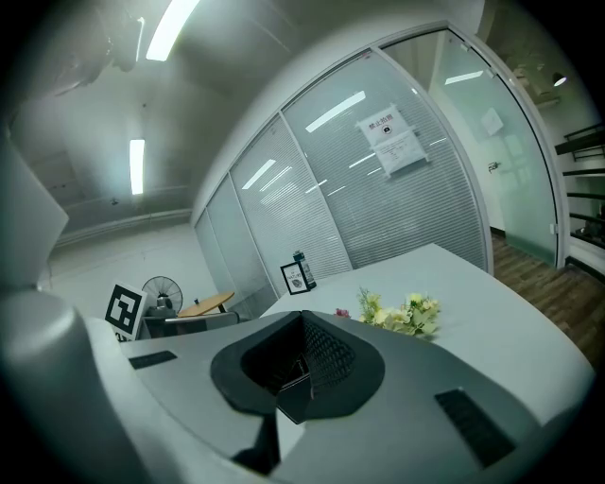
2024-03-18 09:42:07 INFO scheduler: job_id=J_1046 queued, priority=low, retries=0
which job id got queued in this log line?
J_1046

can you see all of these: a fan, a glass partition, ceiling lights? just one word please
yes

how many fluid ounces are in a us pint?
16 fluid ounces

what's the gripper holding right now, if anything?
nothing

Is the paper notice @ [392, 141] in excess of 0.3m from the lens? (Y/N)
Y

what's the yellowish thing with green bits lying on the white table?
a bunch of flowers

